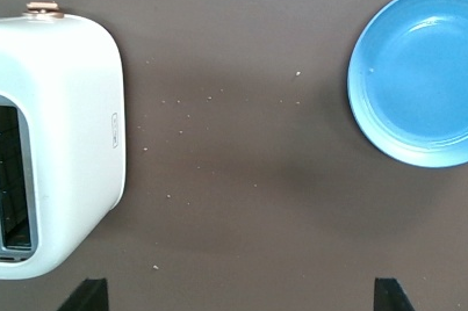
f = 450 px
Q: With the camera held level facing south, which way from centre lies the white toaster, west or east?
A: east
Q: Would the white toaster survive a crop that discards everything to the left of the gripper?
A: no
